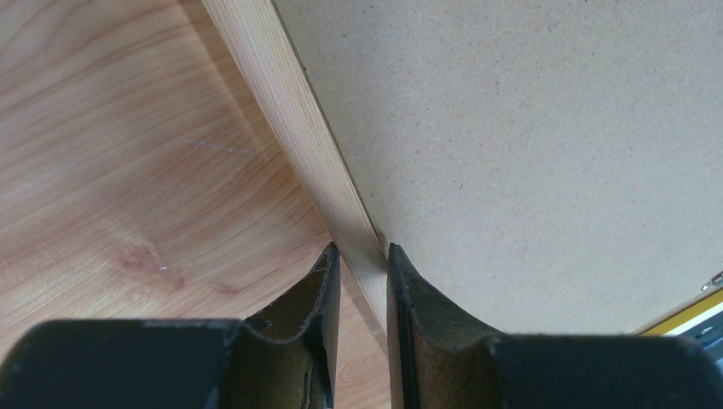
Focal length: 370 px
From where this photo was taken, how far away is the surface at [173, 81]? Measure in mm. 110
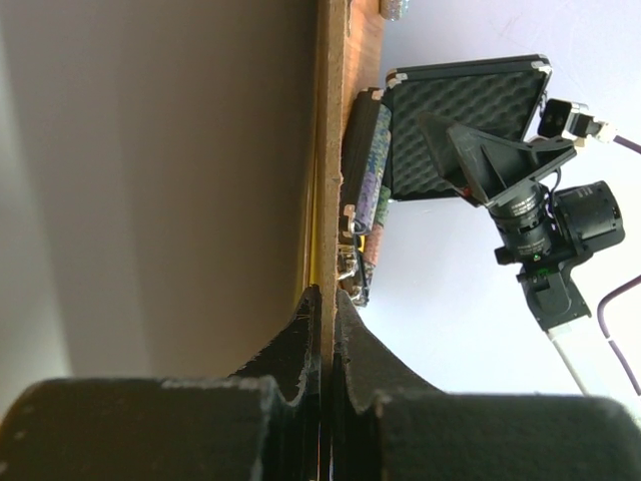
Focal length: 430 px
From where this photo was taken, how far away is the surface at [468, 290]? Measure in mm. 889
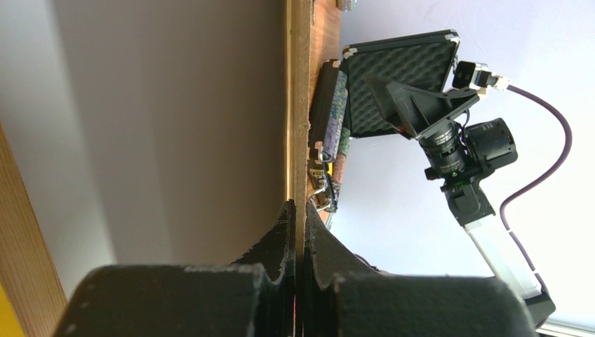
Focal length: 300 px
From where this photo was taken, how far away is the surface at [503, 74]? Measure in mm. 704
